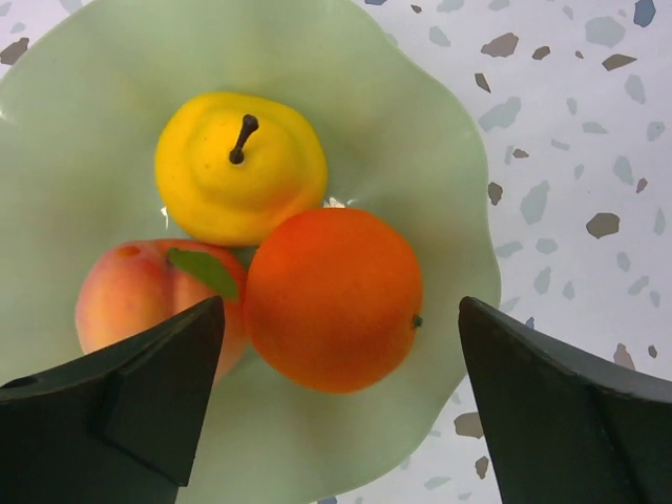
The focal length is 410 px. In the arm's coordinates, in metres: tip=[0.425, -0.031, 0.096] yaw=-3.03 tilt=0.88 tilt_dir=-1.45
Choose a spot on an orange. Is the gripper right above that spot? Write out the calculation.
Orange: at (331, 299)
Where the gripper would land: (340, 308)
Gap right in the picture ~ -0.003 m
Gap up in the picture ~ 0.003 m
Picture right, in the arm's axes = (cos(yaw), sin(yaw)) = (cos(-3.03), sin(-3.03)) = (-0.994, -0.111)
Picture up, in the arm's axes = (-sin(yaw), cos(yaw)) = (0.111, -0.994)
Move = gap right * picture right + gap up * picture up = -0.003 * (-0.994, -0.111) + 0.003 * (0.111, -0.994) = (0.003, -0.003) m
New position = tip + move = (0.425, -0.031) + (0.003, -0.003) = (0.428, -0.034) m
Length of the move = sqrt(0.003**2 + (-0.003)**2) = 0.004 m
Lined up (within 0.02 m)? 0.004 < 0.02, so yes
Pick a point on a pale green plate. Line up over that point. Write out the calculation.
Pale green plate: at (425, 126)
Where the gripper would land: (340, 308)
Gap right in the picture ~ 0.035 m
Gap up in the picture ~ 0.073 m
Picture right, in the arm's axes = (cos(yaw), sin(yaw)) = (cos(-3.03), sin(-3.03)) = (-0.994, -0.111)
Picture up, in the arm's axes = (-sin(yaw), cos(yaw)) = (0.111, -0.994)
Move = gap right * picture right + gap up * picture up = 0.035 * (-0.994, -0.111) + 0.073 * (0.111, -0.994) = (-0.027, -0.076) m
New position = tip + move = (0.425, -0.031) + (-0.027, -0.076) = (0.398, -0.107) m
Length of the move = sqrt((-0.027)**2 + (-0.076)**2) = 0.081 m
Already lined up (within 0.02 m)? 0.081 >= 0.02, so no
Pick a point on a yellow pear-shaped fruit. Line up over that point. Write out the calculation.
Yellow pear-shaped fruit: at (239, 168)
Where the gripper would land: (340, 308)
Gap right in the picture ~ -0.037 m
Gap up in the picture ~ 0.051 m
Picture right, in the arm's axes = (cos(yaw), sin(yaw)) = (cos(-3.03), sin(-3.03)) = (-0.994, -0.111)
Picture up, in the arm's axes = (-sin(yaw), cos(yaw)) = (0.111, -0.994)
Move = gap right * picture right + gap up * picture up = -0.037 * (-0.994, -0.111) + 0.051 * (0.111, -0.994) = (0.042, -0.047) m
New position = tip + move = (0.425, -0.031) + (0.042, -0.047) = (0.467, -0.078) m
Length of the move = sqrt(0.042**2 + (-0.047)**2) = 0.063 m
Already lined up (within 0.02 m)? 0.063 >= 0.02, so no
